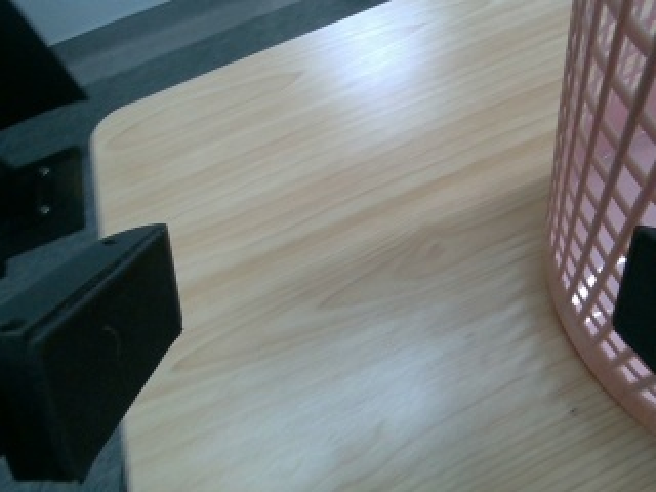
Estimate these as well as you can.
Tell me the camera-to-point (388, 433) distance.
0.184 m
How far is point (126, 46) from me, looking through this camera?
1.462 m
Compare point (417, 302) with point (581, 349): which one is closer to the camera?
point (581, 349)
